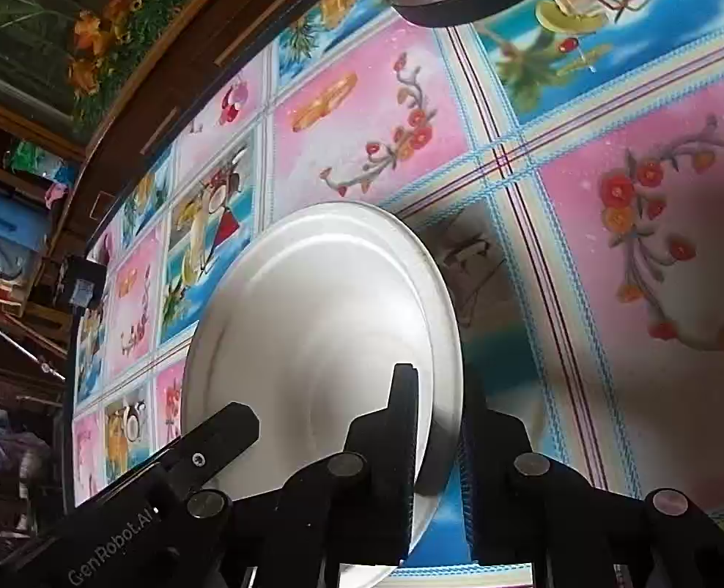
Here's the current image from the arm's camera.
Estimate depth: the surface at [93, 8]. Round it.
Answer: approx. 82 cm
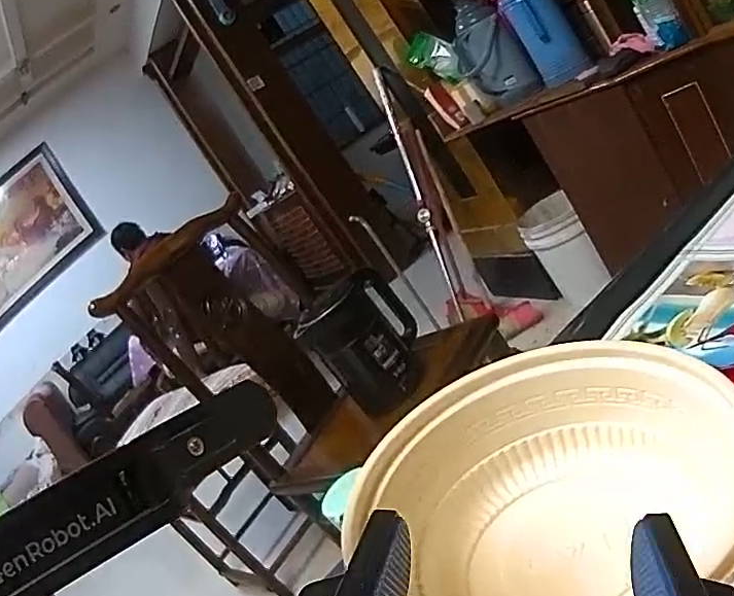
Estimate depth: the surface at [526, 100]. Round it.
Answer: approx. 178 cm
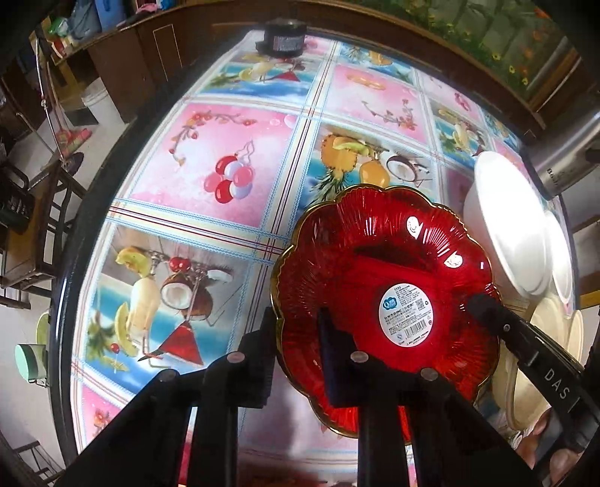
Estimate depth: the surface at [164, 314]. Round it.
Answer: approx. 14 cm
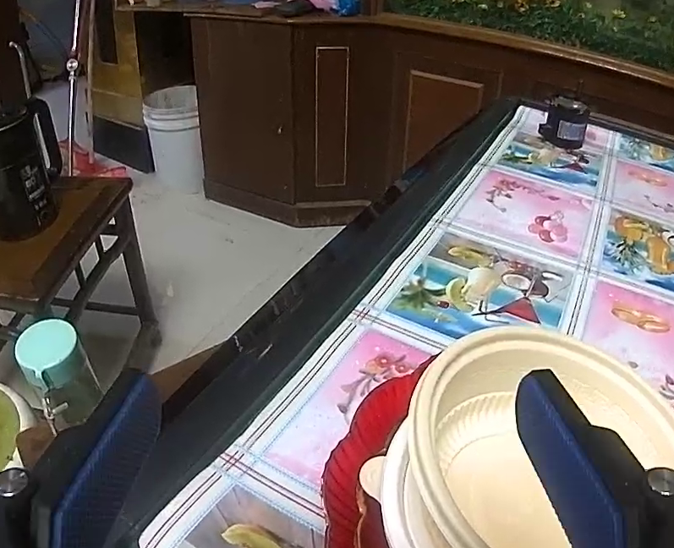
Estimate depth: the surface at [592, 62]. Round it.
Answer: approx. 116 cm
